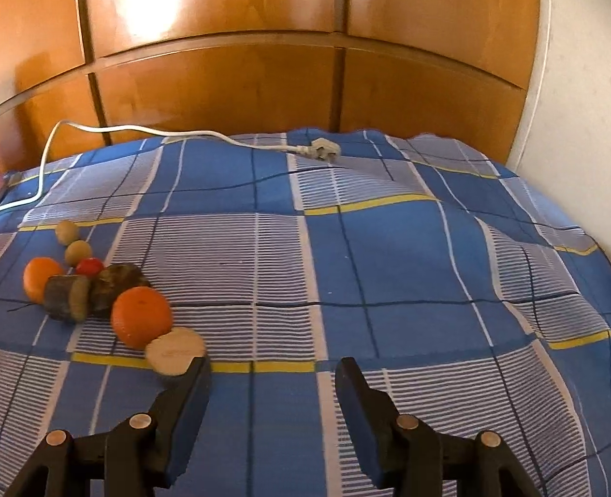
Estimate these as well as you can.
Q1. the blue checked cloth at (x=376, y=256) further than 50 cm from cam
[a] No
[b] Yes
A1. [a]

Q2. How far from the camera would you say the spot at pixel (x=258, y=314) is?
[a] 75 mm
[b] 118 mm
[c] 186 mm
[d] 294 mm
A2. [c]

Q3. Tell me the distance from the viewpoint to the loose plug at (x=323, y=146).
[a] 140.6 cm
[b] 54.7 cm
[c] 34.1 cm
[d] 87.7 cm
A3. [c]

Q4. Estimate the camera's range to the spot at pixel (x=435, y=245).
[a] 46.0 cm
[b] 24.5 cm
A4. [b]

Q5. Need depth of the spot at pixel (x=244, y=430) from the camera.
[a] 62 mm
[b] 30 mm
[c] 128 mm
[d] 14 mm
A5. [c]

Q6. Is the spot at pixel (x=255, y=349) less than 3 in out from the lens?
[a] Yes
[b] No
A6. [b]

